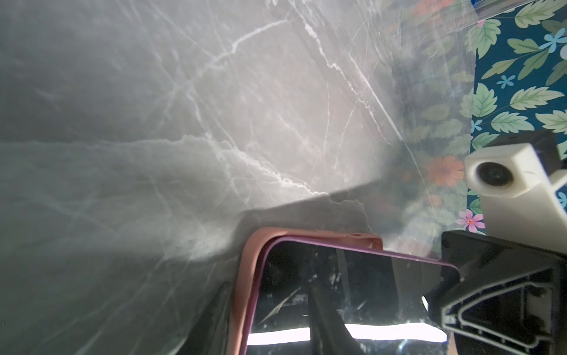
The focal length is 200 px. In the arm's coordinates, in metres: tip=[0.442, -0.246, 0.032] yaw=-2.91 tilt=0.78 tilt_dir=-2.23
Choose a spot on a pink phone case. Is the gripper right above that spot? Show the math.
Pink phone case: pixel (251, 254)
Going straight down, the gripper lands at: (270, 294)
Offset right in the picture ≈ -0.007 m
Offset up in the picture ≈ 0.018 m
Picture right, in the arm's axes = (cos(yaw), sin(yaw)) = (cos(-2.91), sin(-2.91)) = (-0.973, -0.230)
Picture up, in the arm's axes = (-sin(yaw), cos(yaw)) = (0.230, -0.973)
Move = offset right × picture right + offset up × picture up = -0.007 × (-0.973, -0.230) + 0.018 × (0.230, -0.973) = (0.011, -0.016) m
Goal = tip + move = (0.442, -0.246) + (0.011, -0.016) = (0.453, -0.262) m
Distance to move = √(0.011² + (-0.016)²) = 0.019 m
Lined up (within 0.02 m)? 0.019 < 0.02, so yes
